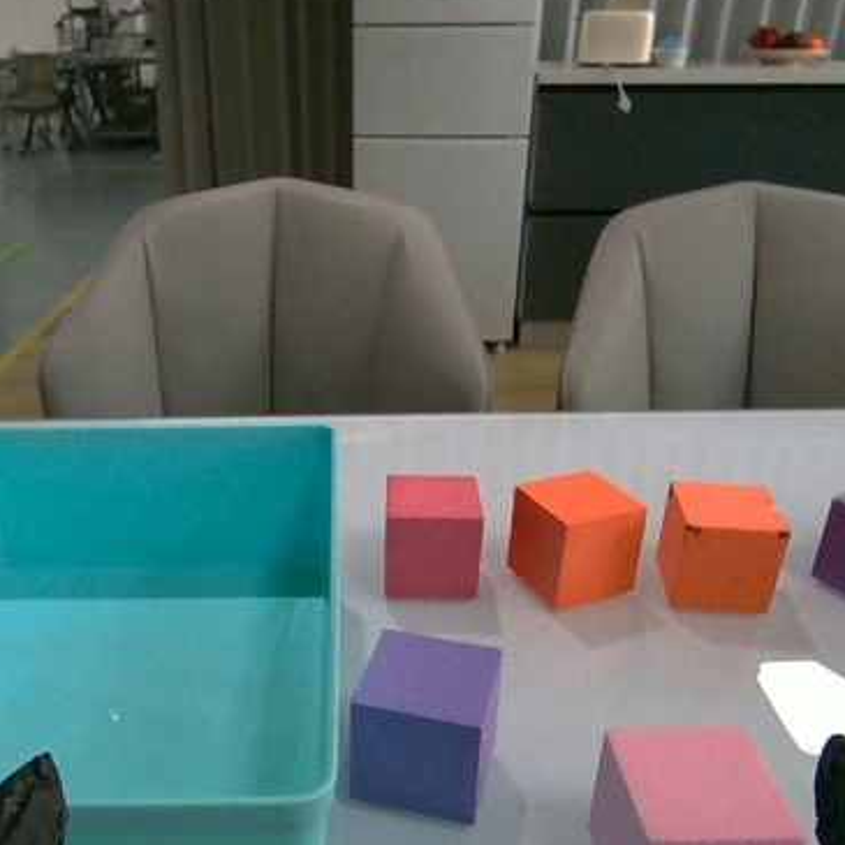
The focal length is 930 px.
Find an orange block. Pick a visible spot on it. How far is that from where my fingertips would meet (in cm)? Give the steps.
Where the fingertips would meet: at (411, 747), depth ≈ 10.2 cm
Orange block: at (575, 526), depth ≈ 54.0 cm
Forward = object depth - fingertip depth = 54.0 - 10.2 = 43.8 cm
Right of the fingertips ≈ 13.4 cm
Down from the fingertips ≈ -3.7 cm
Straight-line distance = √(forward² + right² + down²) = √(43.8² + 13.4² + (-3.7)²) = 46.0 cm
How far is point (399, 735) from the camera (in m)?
0.400
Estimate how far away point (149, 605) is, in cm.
58.0
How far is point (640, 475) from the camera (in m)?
0.738
